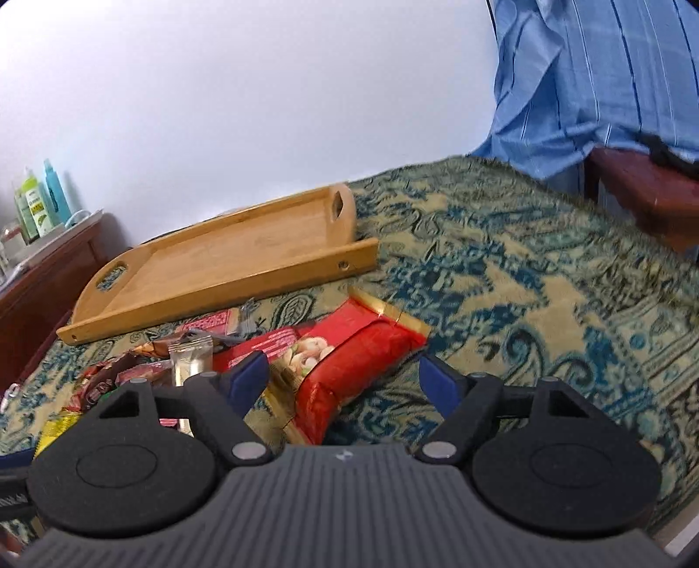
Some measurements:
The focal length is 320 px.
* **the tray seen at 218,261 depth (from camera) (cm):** 36
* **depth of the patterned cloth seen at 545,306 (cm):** 19
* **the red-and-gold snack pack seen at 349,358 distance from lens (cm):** 16
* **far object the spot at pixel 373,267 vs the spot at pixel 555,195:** spot at pixel 555,195
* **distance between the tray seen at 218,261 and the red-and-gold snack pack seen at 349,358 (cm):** 26
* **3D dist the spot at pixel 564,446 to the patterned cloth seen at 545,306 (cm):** 17
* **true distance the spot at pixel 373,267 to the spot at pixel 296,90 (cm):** 52
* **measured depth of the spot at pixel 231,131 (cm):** 62
